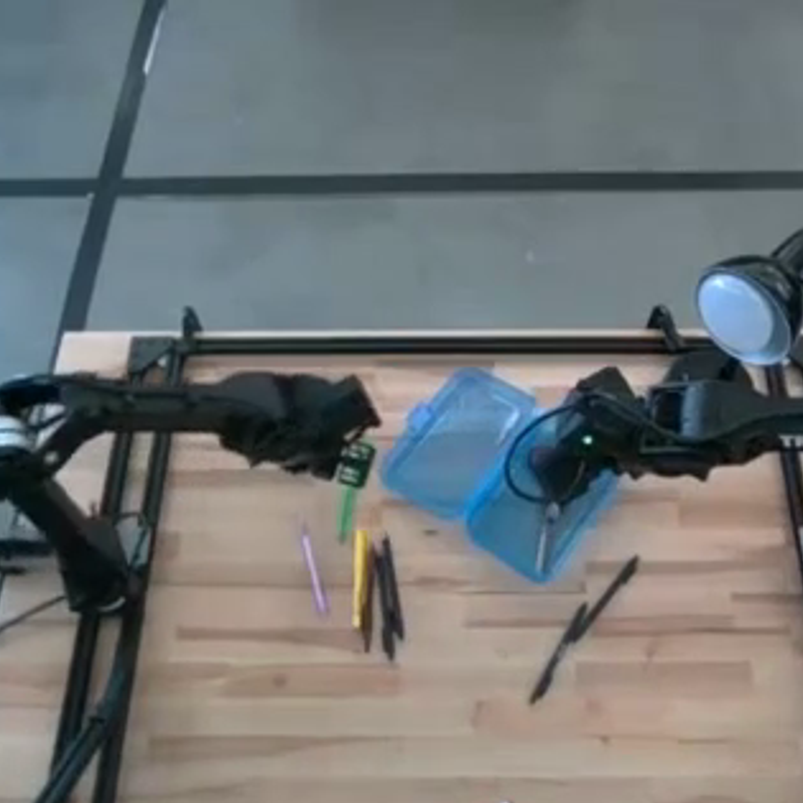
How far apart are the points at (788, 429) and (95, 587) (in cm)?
74.6
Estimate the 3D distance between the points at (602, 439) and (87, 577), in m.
0.584
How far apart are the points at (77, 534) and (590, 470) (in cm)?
55.1
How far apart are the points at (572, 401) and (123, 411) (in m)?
0.418
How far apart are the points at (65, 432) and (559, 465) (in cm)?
48.4
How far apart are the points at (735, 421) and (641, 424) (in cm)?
8.6
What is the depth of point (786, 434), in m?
0.704
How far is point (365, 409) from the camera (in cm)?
89.7
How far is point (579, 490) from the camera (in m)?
0.887
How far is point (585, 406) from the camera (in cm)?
77.3
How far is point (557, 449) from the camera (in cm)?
88.3
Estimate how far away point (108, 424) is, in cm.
71.2
